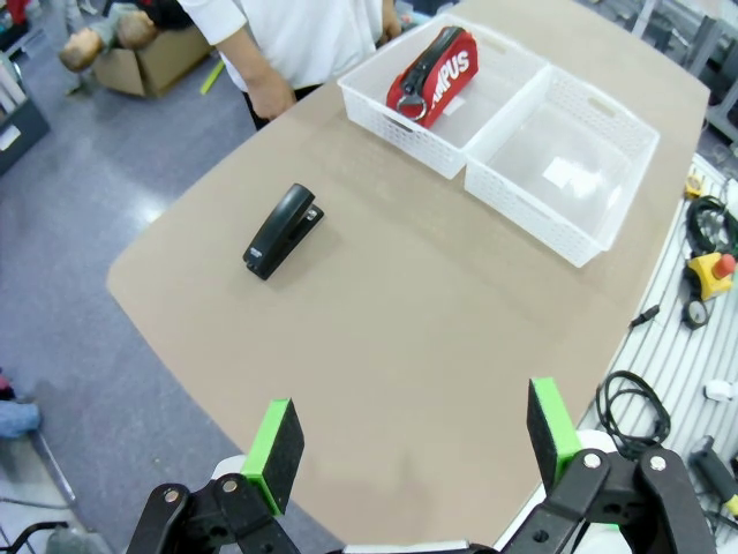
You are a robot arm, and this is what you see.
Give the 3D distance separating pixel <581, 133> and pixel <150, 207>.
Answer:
1.703 meters
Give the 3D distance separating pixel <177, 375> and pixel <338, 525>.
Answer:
0.256 meters
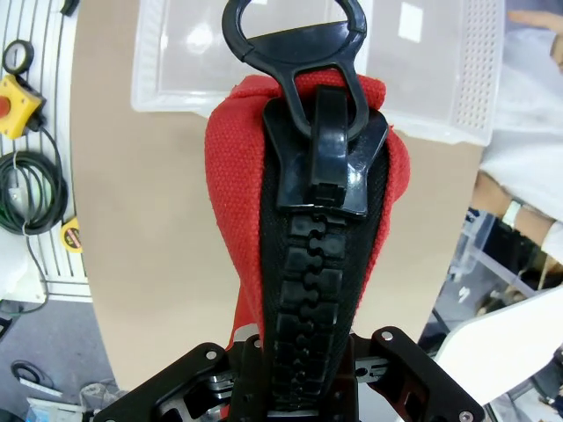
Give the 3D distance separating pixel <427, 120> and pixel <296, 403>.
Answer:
0.418 meters
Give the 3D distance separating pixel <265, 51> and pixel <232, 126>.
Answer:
0.021 meters
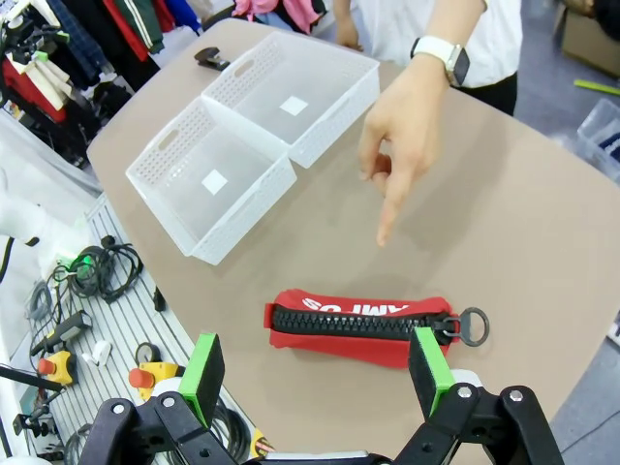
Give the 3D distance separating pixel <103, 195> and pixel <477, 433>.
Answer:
1.169 meters
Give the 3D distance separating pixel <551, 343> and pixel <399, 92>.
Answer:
0.342 meters
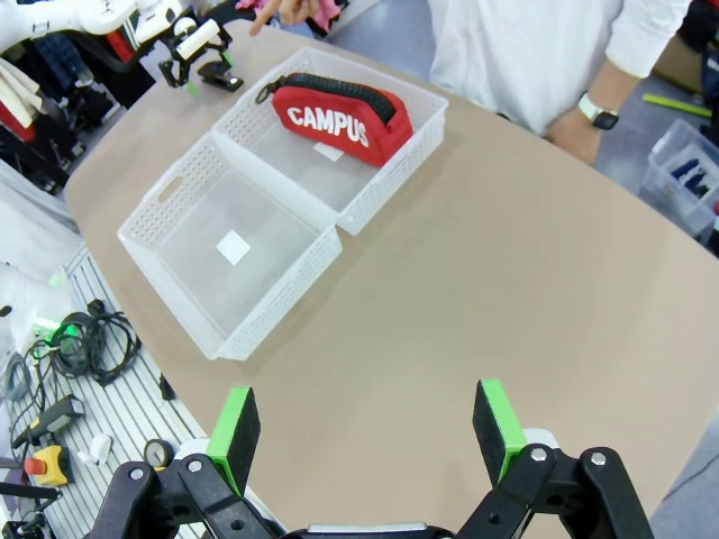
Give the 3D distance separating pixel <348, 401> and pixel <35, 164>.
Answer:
2.467 meters
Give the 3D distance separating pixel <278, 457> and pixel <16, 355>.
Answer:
0.889 meters
